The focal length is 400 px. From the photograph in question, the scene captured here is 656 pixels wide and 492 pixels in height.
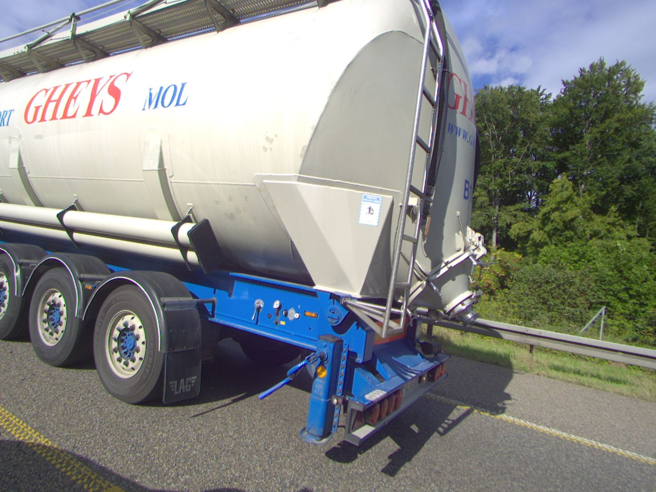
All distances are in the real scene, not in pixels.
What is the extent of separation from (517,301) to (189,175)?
14762mm

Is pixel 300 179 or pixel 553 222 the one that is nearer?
pixel 300 179

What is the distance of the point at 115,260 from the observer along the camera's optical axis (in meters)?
4.66

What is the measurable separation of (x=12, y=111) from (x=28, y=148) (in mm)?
633

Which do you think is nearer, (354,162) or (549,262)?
(354,162)

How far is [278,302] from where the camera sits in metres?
3.47

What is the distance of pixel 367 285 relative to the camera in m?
2.89

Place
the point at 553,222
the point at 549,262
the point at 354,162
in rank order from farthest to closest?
1. the point at 553,222
2. the point at 549,262
3. the point at 354,162

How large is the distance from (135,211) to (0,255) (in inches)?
98.0

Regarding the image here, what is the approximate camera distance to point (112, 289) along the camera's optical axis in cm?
366

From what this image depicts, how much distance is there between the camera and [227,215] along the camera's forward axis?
339 centimetres

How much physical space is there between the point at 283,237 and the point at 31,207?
162 inches

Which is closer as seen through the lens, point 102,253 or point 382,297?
point 382,297

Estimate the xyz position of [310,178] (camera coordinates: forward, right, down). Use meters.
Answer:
(2.83, -0.13, -0.45)

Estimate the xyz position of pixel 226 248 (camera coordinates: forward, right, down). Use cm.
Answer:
(340, -86, 2)

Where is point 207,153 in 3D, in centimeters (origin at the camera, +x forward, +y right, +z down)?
(322, -97, -71)

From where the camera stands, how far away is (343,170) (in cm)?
276

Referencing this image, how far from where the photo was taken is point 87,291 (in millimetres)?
3867

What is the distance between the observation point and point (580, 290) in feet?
51.6

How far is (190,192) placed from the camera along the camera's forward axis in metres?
3.47

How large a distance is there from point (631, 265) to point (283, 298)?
1702 centimetres

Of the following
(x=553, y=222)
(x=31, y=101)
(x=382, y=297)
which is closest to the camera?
(x=382, y=297)

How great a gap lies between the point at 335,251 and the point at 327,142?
730 mm
